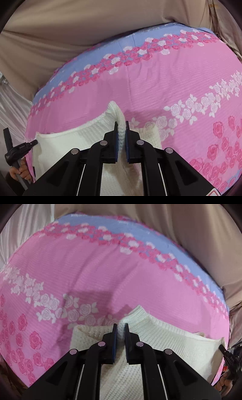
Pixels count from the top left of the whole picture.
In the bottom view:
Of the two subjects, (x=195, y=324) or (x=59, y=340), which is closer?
(x=59, y=340)

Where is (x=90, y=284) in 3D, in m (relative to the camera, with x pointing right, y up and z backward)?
(-0.063, 0.036, -0.177)

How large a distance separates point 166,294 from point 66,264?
0.26 meters

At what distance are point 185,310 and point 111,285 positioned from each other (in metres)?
0.22

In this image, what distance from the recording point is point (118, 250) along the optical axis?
0.23m

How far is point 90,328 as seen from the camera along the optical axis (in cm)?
13.5

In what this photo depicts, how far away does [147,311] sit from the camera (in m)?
0.19

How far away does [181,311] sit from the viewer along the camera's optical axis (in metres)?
0.22

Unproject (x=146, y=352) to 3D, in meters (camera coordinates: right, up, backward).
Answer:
(0.020, -0.042, -0.066)

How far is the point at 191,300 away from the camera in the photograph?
0.818 ft

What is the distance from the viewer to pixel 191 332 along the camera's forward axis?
20.8cm

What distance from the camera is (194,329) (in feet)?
0.70

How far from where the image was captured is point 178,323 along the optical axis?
0.672 ft

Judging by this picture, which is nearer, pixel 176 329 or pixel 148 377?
pixel 148 377

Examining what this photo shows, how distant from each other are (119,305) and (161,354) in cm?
12.5

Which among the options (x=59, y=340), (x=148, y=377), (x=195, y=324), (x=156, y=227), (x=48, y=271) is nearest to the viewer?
(x=148, y=377)

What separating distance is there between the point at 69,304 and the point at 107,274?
0.340ft
